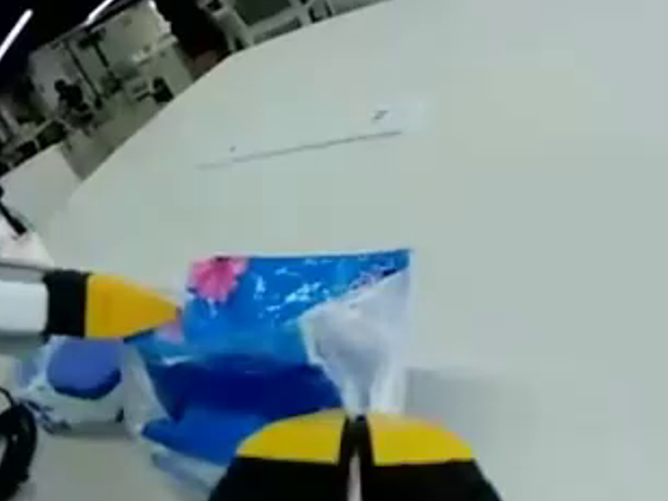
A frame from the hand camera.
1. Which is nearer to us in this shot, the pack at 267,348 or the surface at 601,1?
The pack at 267,348
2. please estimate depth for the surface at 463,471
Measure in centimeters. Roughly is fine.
~8 cm
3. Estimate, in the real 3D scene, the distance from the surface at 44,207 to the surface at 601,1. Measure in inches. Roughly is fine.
~92 in
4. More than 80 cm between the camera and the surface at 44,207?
Yes
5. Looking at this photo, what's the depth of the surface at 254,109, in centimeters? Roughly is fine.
~63 cm
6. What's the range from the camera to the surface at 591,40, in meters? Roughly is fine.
~0.36 m
